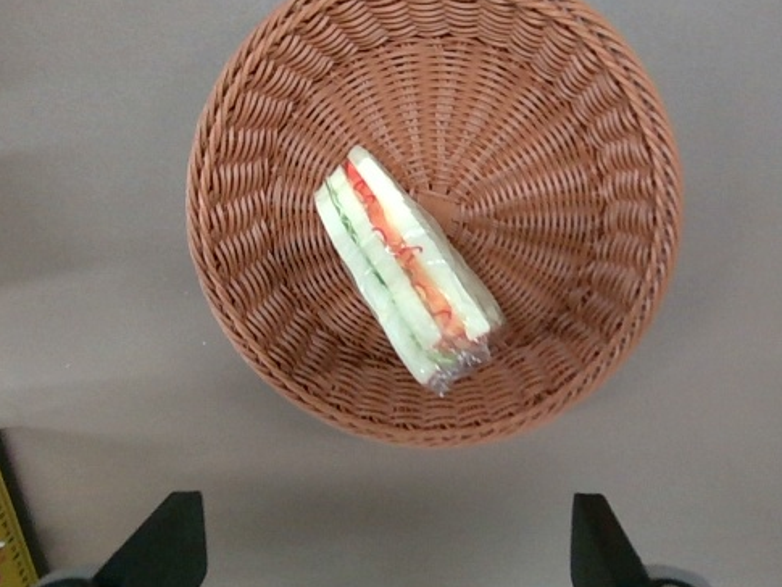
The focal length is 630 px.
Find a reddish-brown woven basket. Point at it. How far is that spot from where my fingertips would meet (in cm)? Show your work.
Where the fingertips would meet: at (393, 502), depth ≈ 16.3 cm
Reddish-brown woven basket: at (505, 104), depth ≈ 38.5 cm
Forward = object depth − fingertip depth = 38.5 − 16.3 = 22.2 cm
Right of the fingertips ≈ 5.3 cm
Down from the fingertips ≈ -17.5 cm
Total distance = √(forward² + right² + down²) = √(22.2² + 5.3² + (-17.5)²) = 28.8 cm
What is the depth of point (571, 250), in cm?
41.5
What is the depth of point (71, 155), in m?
0.410
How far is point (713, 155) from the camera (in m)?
0.410
